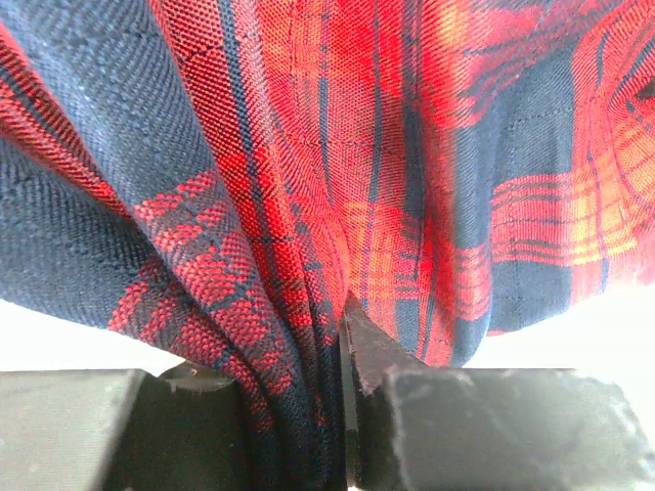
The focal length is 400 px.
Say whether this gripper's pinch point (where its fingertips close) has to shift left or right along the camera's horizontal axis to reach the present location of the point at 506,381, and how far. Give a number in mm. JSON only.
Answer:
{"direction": "right", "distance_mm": 20}

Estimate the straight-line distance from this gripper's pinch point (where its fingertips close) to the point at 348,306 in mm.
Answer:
33

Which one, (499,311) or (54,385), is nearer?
(54,385)

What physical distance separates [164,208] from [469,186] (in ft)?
0.330

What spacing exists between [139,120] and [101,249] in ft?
0.083

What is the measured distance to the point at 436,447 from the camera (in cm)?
2.9

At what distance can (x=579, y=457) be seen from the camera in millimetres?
29

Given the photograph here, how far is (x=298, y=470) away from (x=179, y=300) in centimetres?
4.3

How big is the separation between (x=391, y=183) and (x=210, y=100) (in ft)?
0.266

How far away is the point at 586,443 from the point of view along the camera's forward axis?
0.098 feet

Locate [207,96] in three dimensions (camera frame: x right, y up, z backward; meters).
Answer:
(-0.024, 0.029, -0.075)

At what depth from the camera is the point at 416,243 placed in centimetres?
15.4

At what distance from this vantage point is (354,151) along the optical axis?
13.4cm

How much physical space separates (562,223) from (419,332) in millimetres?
75

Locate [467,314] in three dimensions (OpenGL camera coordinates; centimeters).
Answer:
(5.5, -2.6, -15.9)

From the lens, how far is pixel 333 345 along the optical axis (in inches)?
3.59

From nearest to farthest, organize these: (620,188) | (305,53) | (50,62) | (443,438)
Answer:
1. (443,438)
2. (50,62)
3. (305,53)
4. (620,188)

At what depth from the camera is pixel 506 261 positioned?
17.3 centimetres

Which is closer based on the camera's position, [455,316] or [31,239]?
[31,239]

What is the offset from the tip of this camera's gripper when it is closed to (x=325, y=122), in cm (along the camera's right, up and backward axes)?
(0.4, 5.7, 2.2)

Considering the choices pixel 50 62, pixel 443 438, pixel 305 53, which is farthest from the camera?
pixel 305 53

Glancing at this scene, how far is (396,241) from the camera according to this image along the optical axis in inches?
6.01

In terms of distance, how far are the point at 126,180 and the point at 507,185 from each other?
0.445 feet

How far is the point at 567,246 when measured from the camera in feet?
0.557

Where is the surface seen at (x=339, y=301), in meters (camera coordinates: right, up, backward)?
(0.002, -0.014, -0.108)

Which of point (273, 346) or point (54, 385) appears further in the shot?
point (273, 346)
